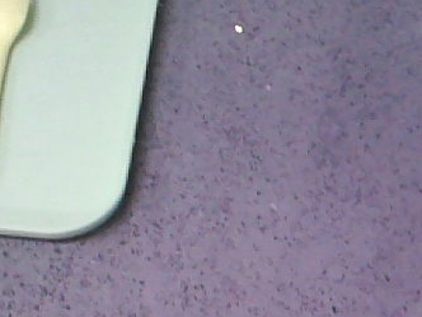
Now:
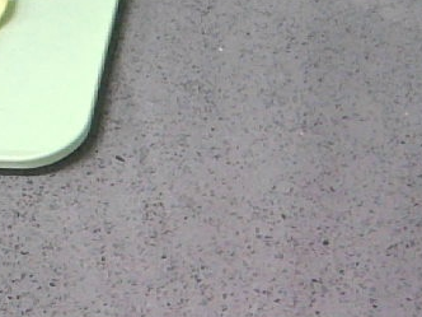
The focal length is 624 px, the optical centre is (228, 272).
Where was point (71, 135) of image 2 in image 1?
[105, 202]
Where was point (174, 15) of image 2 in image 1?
[216, 38]
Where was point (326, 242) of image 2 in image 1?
out of view
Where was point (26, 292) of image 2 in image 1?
out of view
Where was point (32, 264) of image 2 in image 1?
out of view
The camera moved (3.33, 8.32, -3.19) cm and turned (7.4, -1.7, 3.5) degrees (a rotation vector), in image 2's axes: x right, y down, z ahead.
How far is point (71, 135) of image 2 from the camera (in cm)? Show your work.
Match in image 1: (105, 202)
Lens distortion: small
With the camera's turn undone = (105, 202) rotated by (-7.4, 1.7, -3.5) degrees = (123, 290)
Disparity in y = 290 - 135 = 155 px
Pixels from centre = 290 - 272 = 18 px
Depth = (focal length × move down - pixels from centre × move ahead) / disparity = (624 × 8.32 - 18 × (-3.19)) / 155 = (5191.68 - (-57.42)) / 155 = 5249.1 / 155 = 33.9 cm
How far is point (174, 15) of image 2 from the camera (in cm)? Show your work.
Match in image 1: (216, 38)
Lens distortion: small
With the camera's turn undone = (216, 38) rotated by (-7.4, 1.7, -3.5) degrees = (223, 127)
Disparity in y = 127 - 15 = 112 px
Pixels from centre = 127 - 272 = -145 px
Depth = (focal length × move down - pixels from centre × move ahead) / disparity = (624 × 8.32 - (-145) × (-3.19)) / 112 = (5191.68 - 462.55) / 112 = 4729.13 / 112 = 42.2 cm
